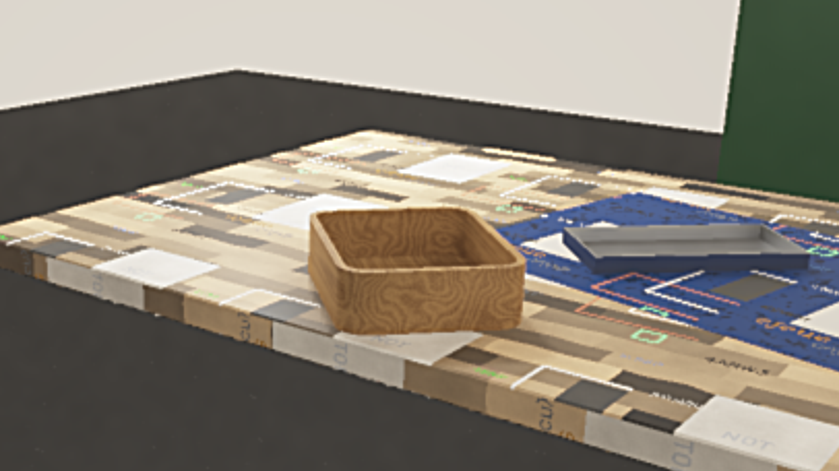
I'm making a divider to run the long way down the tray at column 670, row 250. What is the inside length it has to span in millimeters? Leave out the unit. 209
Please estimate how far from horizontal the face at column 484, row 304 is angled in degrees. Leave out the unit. 90
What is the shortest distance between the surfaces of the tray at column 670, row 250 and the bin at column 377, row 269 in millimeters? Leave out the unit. 109
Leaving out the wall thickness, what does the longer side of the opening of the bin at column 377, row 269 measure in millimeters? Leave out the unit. 183
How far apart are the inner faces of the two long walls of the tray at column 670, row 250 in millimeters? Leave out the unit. 99
